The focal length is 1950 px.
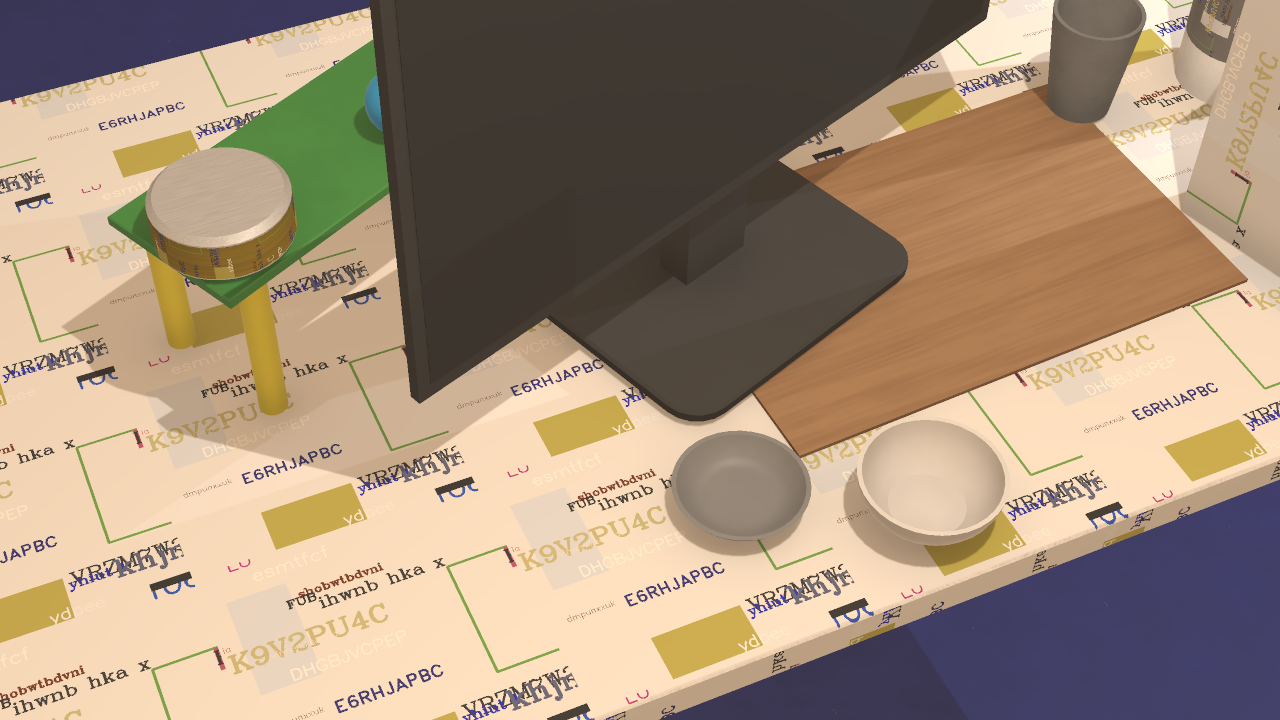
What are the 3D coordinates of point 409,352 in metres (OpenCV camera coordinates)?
(-0.130, -0.004, 1.100)

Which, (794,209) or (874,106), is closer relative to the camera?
(794,209)

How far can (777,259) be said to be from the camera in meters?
1.32

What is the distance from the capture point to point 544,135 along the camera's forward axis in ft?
3.51

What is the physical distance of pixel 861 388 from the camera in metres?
1.25

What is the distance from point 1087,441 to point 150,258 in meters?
0.60

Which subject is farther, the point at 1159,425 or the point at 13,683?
the point at 1159,425

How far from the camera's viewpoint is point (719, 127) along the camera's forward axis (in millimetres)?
1197

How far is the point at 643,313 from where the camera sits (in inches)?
50.44

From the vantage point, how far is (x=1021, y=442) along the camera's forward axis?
123.0cm

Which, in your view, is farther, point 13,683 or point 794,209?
point 794,209

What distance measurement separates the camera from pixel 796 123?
4.146 ft

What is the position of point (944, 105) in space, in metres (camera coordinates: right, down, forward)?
(0.226, -0.189, 1.447)

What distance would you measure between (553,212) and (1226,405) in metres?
0.46

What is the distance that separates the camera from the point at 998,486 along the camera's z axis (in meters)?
1.18

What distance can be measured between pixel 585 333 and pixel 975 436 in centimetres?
26.0

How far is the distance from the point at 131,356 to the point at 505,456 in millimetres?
258
